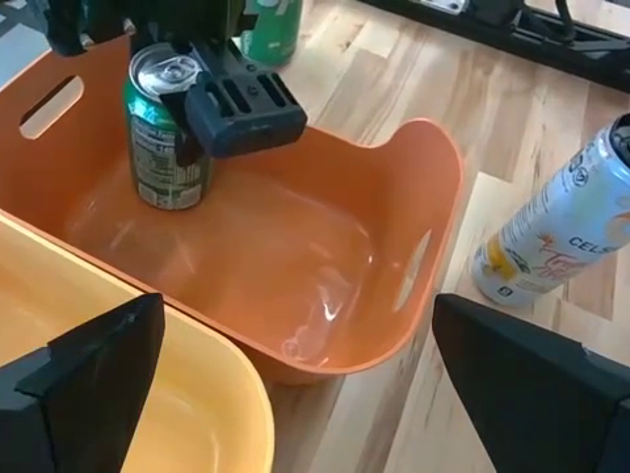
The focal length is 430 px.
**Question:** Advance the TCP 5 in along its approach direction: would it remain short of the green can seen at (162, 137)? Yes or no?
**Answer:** Yes

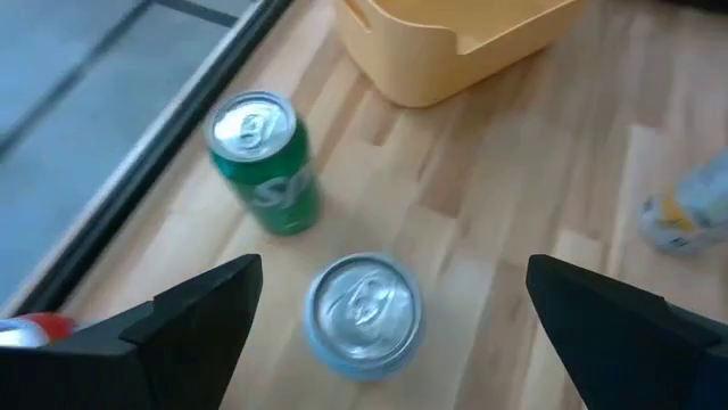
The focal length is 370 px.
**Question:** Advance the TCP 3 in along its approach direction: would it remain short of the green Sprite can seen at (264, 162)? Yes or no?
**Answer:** Yes

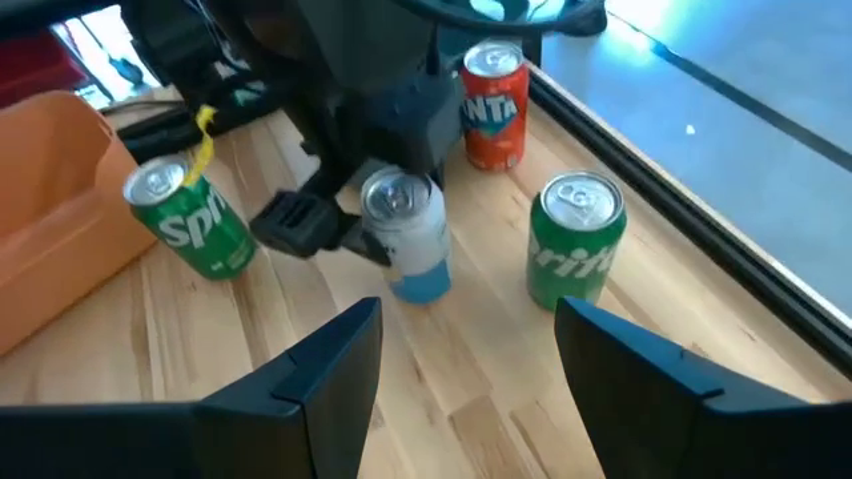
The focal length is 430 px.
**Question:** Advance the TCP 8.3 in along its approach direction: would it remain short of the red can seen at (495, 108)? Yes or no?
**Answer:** Yes

